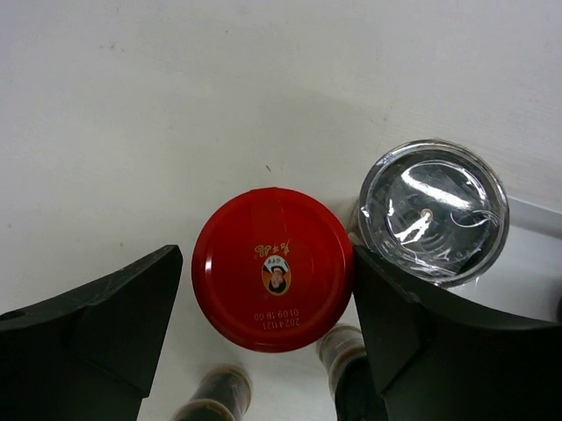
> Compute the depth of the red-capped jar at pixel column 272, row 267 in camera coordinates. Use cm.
13.3 cm
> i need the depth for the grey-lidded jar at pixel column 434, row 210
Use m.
0.141 m
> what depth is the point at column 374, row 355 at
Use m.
0.115 m
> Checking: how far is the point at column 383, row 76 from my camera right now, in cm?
29.1 cm
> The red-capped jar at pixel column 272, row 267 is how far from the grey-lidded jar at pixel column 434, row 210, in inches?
2.8 in
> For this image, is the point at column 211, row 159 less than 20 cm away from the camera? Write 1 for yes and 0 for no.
0
